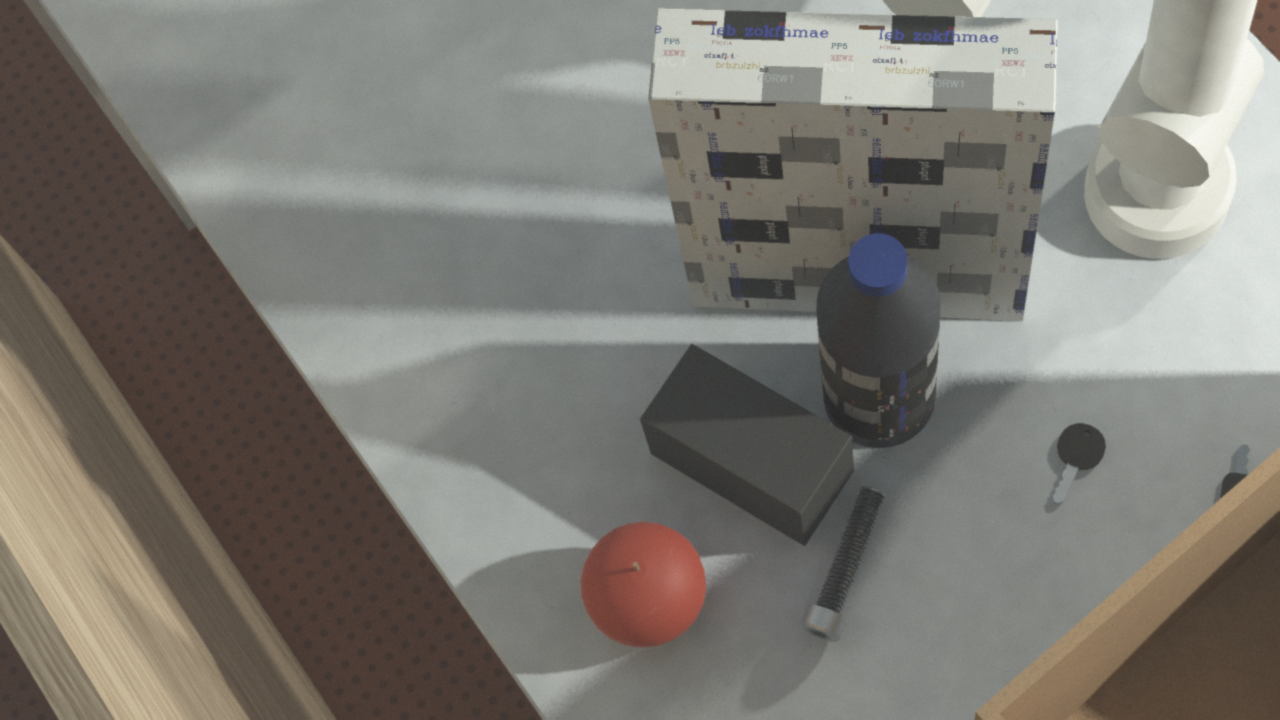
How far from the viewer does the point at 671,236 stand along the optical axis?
136.9 centimetres

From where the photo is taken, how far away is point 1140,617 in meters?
1.115

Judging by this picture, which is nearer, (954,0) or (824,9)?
(954,0)

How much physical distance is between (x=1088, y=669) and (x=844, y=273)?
241 millimetres

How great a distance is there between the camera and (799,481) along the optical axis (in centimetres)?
123.4

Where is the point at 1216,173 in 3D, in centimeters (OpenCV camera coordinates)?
(34.3, -11.1, 130.8)

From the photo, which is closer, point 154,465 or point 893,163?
point 893,163

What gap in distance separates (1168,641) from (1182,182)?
25.9 cm

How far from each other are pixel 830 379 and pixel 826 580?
11.9cm

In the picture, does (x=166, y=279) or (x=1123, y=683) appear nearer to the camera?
(x=1123, y=683)

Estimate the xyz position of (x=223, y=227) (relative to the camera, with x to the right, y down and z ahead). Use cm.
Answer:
(-26.6, -8.5, 140.4)

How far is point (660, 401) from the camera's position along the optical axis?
1.260 metres

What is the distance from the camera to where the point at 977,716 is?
3.373 ft

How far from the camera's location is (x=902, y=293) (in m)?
1.147

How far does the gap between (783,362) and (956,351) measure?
0.341 feet

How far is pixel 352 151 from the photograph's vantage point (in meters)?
1.414

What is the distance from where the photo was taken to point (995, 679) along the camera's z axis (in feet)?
4.098
